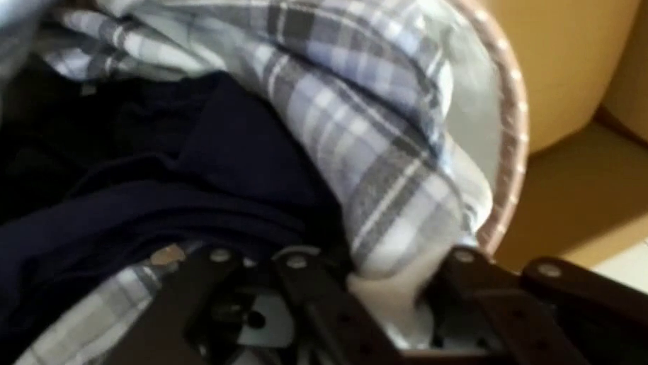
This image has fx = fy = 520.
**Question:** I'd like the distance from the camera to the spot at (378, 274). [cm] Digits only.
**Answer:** 12.8

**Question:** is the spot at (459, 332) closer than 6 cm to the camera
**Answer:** No

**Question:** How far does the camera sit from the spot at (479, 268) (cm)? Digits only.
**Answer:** 12.6

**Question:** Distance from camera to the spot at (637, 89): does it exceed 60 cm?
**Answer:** Yes

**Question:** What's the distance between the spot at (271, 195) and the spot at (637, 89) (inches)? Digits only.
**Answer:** 51.2

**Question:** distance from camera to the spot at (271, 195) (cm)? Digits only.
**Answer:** 16.1

